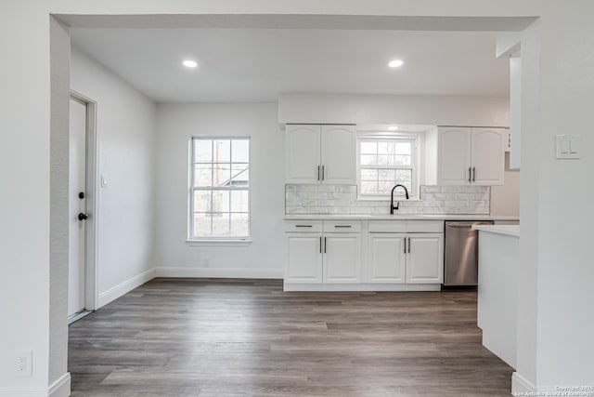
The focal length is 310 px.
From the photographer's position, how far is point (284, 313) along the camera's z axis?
3021 mm

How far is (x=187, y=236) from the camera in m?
4.39

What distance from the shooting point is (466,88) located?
3.69 metres

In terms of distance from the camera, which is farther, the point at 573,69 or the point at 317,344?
the point at 317,344

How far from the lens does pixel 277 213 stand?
439cm

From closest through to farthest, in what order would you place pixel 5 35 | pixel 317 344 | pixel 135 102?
pixel 5 35, pixel 317 344, pixel 135 102

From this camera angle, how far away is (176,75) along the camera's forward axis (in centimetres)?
337

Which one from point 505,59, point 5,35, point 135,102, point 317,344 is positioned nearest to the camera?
point 5,35

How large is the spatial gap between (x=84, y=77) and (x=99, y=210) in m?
1.29

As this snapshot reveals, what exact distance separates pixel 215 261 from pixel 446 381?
3.25 metres

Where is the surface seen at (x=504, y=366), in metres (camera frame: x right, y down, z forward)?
(1.40, 1.13, 2.08)

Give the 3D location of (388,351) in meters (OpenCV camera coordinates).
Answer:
(0.67, 1.12, 2.26)

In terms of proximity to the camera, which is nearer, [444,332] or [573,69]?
[573,69]

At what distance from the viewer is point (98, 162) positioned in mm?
3145

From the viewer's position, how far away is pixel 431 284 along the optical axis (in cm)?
385

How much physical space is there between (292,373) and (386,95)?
3.34 meters

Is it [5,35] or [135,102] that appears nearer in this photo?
[5,35]

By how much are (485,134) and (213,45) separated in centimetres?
349

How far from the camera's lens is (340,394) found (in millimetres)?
1762

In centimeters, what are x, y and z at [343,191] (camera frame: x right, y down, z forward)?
(66, -10, 435)

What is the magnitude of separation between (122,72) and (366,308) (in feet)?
11.8

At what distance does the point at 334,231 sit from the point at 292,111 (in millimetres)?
1609

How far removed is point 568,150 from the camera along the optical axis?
1619 mm
